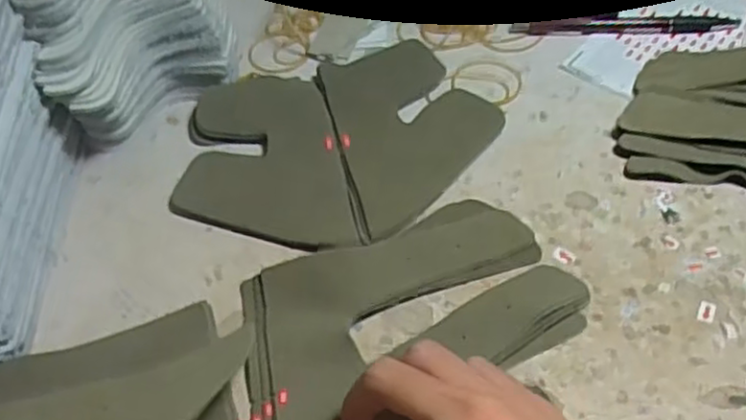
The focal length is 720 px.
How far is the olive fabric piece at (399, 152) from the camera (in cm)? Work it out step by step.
Edges: (322, 64), (380, 239)
Actual size ≈ 11.4 cm
Size in the image = √((380 - 322)² + (239 - 64)²) = 184 px
Depth = focal length · actual size / size in the image = 720 · 11.4 / 184 = 44.6 cm
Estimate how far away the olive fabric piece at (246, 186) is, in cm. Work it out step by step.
Edges: (169, 201), (351, 201)
Actual size ≈ 11.0 cm
Size in the image = 351 - 169 = 182 px
Depth = focal length · actual size / size in the image = 720 · 11.0 / 182 = 43.5 cm
